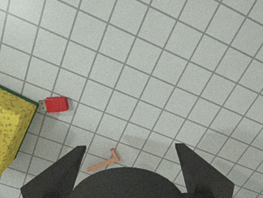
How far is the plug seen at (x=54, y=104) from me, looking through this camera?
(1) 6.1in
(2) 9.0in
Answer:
(2) 9.0in
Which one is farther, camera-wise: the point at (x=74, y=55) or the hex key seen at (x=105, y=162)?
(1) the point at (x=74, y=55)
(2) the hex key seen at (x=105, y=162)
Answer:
(2) the hex key seen at (x=105, y=162)
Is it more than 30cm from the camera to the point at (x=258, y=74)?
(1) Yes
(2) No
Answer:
(2) No
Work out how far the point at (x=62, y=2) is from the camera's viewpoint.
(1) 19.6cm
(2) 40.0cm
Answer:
(1) 19.6cm
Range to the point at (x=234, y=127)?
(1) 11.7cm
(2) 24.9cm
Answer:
(2) 24.9cm
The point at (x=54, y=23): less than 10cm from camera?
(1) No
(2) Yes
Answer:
(1) No
